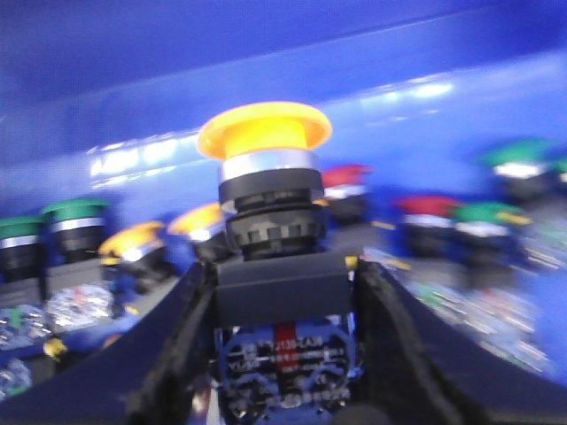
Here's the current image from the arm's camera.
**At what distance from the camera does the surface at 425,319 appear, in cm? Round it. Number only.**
9

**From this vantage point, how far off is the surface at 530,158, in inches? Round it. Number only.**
11

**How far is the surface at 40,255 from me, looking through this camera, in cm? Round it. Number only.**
28

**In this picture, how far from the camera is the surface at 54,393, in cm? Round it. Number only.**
6

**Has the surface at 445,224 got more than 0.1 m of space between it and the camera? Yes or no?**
Yes.

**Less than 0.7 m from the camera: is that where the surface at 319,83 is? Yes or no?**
Yes.

